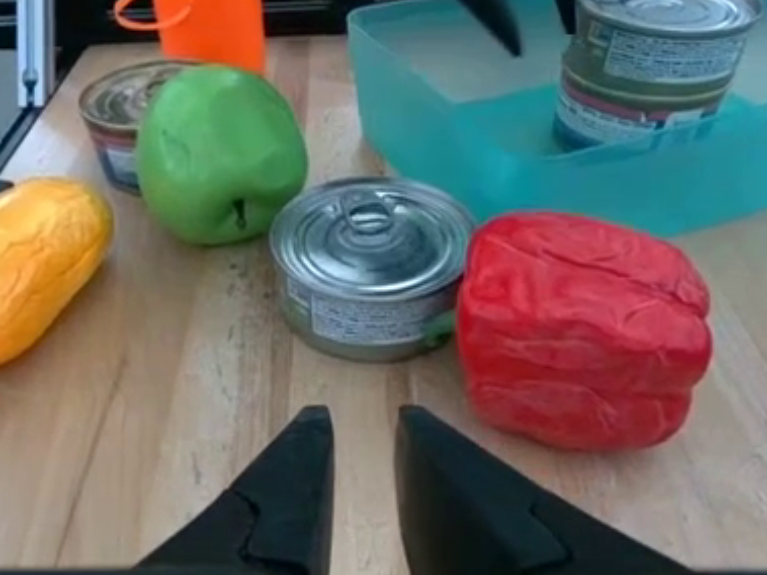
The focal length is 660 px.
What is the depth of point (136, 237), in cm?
33.4
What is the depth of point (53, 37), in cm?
46.9
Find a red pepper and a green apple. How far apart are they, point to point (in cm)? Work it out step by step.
Red pepper: at (581, 329), depth ~ 18.9 cm
Green apple: at (219, 152), depth ~ 27.5 cm
Difference across the image ~ 13.6 cm
Depth difference = 27.5 - 18.9 = 8.6 cm
Distance = sqrt(difference across the image**2 + depth difference**2) = sqrt(13.6**2 + 8.6**2) = 16.1 cm
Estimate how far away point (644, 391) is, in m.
0.194
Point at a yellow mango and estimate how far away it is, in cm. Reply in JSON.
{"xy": [9, 274], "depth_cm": 25.0}
